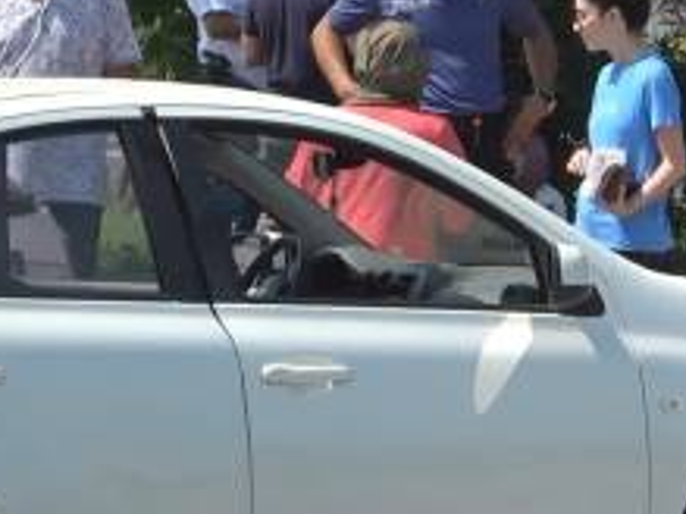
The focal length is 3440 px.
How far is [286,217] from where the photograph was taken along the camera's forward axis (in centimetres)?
827

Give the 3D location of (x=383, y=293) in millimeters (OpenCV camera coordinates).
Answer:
(97, 86, 8276)

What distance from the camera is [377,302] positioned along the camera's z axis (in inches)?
324

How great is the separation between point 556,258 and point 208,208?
0.85 meters

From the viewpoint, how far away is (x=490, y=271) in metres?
8.36

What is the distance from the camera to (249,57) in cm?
1277

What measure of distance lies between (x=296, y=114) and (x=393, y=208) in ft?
1.08

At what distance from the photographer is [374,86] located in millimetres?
10400

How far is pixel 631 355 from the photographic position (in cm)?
829

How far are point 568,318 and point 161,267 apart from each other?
1.00 metres

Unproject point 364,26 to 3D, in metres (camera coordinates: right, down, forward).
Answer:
(0.07, -0.78, 11.69)

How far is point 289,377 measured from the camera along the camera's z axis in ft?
26.2

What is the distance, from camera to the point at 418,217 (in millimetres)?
8395

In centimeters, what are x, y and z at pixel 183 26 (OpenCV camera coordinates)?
(-73, -106, 1576)

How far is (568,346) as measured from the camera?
8.24 metres
